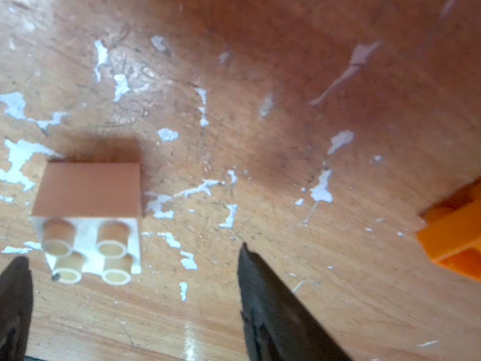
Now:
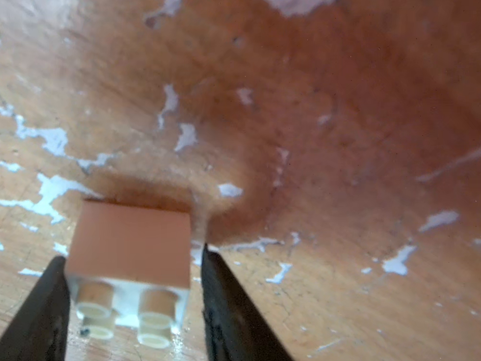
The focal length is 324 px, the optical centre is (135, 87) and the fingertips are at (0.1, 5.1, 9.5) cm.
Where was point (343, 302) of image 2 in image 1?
[291, 240]
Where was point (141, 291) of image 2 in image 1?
[98, 226]
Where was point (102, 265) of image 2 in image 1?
[63, 208]
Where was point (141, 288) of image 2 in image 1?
[97, 223]
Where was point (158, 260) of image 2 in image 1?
[108, 197]
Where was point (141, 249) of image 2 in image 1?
[95, 191]
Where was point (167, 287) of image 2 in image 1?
[118, 219]
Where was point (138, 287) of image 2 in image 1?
[94, 223]
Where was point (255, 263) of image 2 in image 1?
[206, 209]
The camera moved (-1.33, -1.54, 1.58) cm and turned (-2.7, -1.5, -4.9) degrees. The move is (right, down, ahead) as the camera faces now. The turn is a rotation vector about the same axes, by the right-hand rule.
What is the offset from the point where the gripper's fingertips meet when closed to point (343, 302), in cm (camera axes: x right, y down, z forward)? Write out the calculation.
Match in image 1: (291, 240)
Lens distortion: small
With the camera's turn undone = (291, 240) rotated by (2.7, 1.5, 4.9) degrees = (285, 236)
Disparity in y = 236 - 302 = -66 px
Pixels from centre = 236 - 87 = 149 px
Depth = (focal length * move down - pixels from centre * move ahead) / disparity = (324 * (-1.54) - 149 * 1.58) / (-66) = (-498.96 - 235.42) / (-66) = -734.38 / (-66) = 11.1 cm
Right of the camera: about 7.2 cm
Down from the camera: about 6.9 cm
From the fingertips = (right, down, depth) - fingertips = (7.2, 6.9, 11.1) - (0.1, 5.1, 9.5) = (7.1, 1.8, 1.6) cm
If I closed now, would that point be between the fingertips? no
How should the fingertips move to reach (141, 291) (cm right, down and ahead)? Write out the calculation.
Match in image 1: (98, 226)
Lens distortion: small
With the camera's turn undone = (98, 226) rotated by (2.7, 1.5, 4.9) degrees = (96, 205)
Disparity in y = 205 - 291 = -86 px
Pixels from centre = 205 - 87 = 118 px
Depth = (focal length * move down - pixels from centre * move ahead) / disparity = (324 * (-1.54) - 118 * 1.58) / (-86) = (-498.96 - 186.44) / (-86) = -685.4 / (-86) = 8.0 cm
Right of the camera: about 0.2 cm
Down from the camera: about 4.7 cm
From the fingertips = (right, down, depth) - fingertips = (0.2, 4.7, 8.0) - (0.1, 5.1, 9.5) = (0.1, -0.4, -1.5) cm
If I closed now, would that point be between the fingertips? maybe
